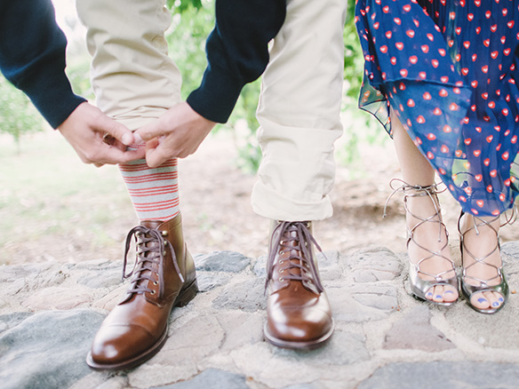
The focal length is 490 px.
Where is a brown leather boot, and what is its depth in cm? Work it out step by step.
Position in the image: (147, 297)
Endpoints: (113, 369), (180, 217)
Size in pixels = sqrt((180 - 113)^2 + (369 - 217)^2) = 166 px
Real size ≈ 27.6 cm
Distance from the camera = focal length * real size / size in pixels = 490 * 27.6 / 166 = 81.5 cm
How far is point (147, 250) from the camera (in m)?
0.851
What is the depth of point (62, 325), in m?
0.849
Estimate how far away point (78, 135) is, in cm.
79.2
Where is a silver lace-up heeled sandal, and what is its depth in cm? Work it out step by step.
Position in the image: (443, 242)
Endpoints: (414, 185), (439, 305)
Size in pixels = sqrt((439 - 414)^2 + (305 - 185)^2) = 123 px
Real size ≈ 22.9 cm
Distance from the camera = focal length * real size / size in pixels = 490 * 22.9 / 123 = 91.2 cm
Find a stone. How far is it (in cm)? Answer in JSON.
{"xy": [514, 324], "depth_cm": 79.4}
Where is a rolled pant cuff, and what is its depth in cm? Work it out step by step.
Position in the image: (288, 206)
Endpoints: (251, 200), (332, 214)
Size in pixels = sqrt((332 - 251)^2 + (214 - 200)^2) = 82 px
Real size ≈ 13.6 cm
Distance from the camera = focal length * real size / size in pixels = 490 * 13.6 / 82 = 81.3 cm
